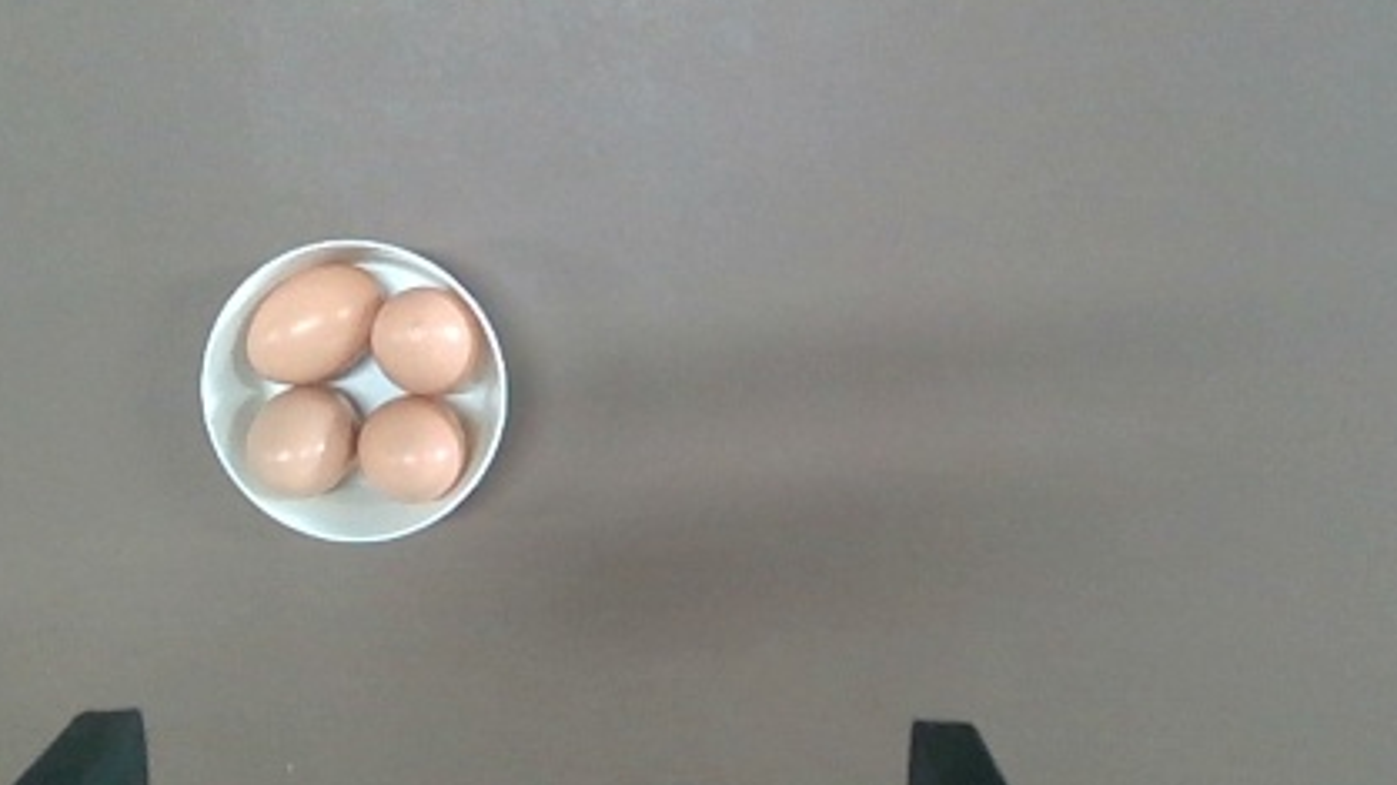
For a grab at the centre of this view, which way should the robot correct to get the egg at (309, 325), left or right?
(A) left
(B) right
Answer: A
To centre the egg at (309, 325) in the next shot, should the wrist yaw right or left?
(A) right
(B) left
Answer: B
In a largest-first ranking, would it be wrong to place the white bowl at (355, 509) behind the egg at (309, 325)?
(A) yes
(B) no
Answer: A
